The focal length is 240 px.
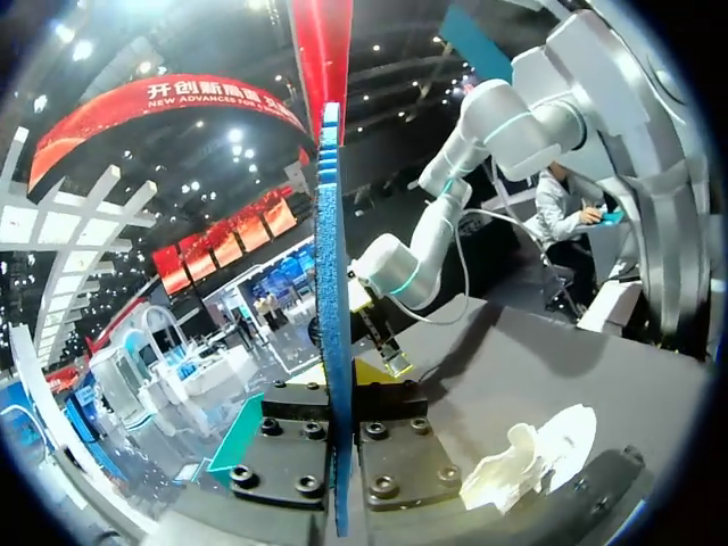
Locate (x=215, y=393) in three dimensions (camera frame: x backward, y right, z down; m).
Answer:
(-3.957, -2.944, 2.529)

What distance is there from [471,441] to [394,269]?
365mm

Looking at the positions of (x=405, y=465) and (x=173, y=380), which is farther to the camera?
(x=173, y=380)

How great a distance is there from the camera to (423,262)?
0.471 metres

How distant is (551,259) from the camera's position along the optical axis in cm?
126.2

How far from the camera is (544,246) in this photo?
130.3 centimetres

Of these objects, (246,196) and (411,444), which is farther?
(246,196)

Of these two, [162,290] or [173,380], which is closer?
[173,380]

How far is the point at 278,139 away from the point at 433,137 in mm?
3513

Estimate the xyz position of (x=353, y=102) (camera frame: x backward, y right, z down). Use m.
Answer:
(-4.442, -0.065, -3.801)

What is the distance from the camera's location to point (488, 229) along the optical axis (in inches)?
94.29

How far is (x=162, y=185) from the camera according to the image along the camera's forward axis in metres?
3.749

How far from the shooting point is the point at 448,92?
4.681 m

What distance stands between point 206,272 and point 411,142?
226.45 inches

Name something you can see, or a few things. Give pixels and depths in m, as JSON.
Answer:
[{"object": "insole", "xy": [331, 274], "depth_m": 0.070}]

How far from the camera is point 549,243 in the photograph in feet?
4.016

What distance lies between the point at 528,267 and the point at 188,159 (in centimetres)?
600.4

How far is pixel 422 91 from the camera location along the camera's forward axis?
4.644 meters
